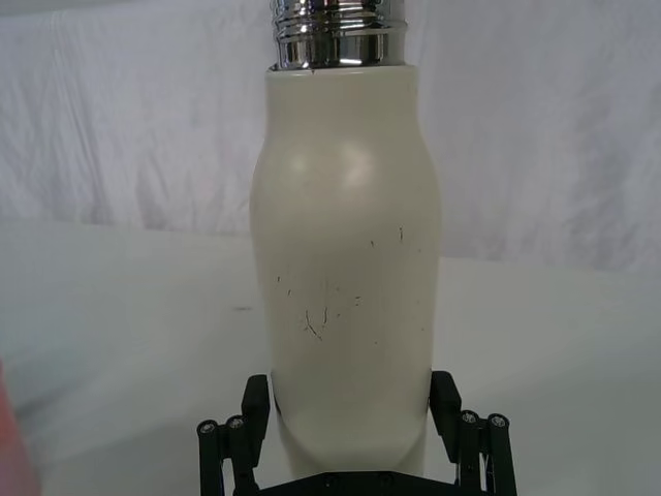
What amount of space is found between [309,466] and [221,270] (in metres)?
0.350

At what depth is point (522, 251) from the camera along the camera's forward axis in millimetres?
499

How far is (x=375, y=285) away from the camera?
4.79 inches

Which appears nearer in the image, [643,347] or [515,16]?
[643,347]

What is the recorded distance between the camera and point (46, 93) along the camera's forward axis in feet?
2.088

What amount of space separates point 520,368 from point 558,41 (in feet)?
1.082

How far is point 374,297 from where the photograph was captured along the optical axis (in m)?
0.123

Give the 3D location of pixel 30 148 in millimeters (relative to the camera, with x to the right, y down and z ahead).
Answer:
(-522, -182, 691)

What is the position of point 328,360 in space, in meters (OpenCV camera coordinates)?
(-0.002, 0.035, 0.133)

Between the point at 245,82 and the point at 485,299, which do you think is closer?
the point at 485,299

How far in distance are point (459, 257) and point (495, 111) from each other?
0.181m

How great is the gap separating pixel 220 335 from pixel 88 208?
19.87 inches

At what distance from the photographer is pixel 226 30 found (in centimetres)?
51.0

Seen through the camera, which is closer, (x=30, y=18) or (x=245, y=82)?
(x=245, y=82)

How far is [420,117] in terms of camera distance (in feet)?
1.550

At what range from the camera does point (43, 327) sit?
1.255 feet

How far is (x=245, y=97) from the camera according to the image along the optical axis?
53.6 cm

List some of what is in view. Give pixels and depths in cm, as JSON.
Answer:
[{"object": "thermos", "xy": [350, 290], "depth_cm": 12.2}]
